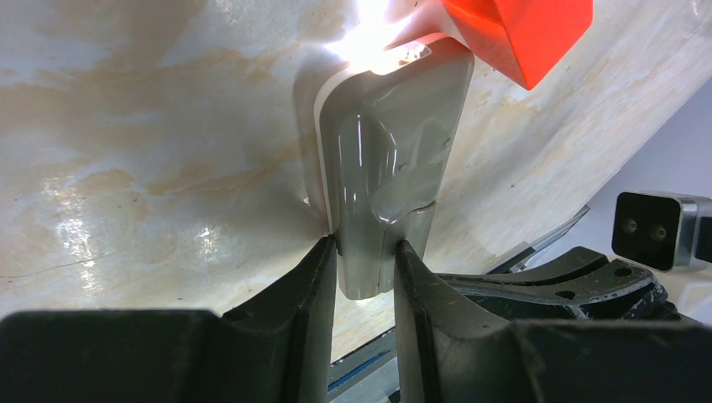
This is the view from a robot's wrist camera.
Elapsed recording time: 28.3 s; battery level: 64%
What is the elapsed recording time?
28.3 s
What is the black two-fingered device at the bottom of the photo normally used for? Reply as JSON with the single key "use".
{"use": "gripping and picking up objects"}
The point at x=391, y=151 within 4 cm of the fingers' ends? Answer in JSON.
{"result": false}
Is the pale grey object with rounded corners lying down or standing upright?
It is lying down on the surface.
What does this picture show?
A black gripper reaches for the end of a glossy pale grey object on a shiny beige, marble-patterned surface, with a red-orange object nearby.
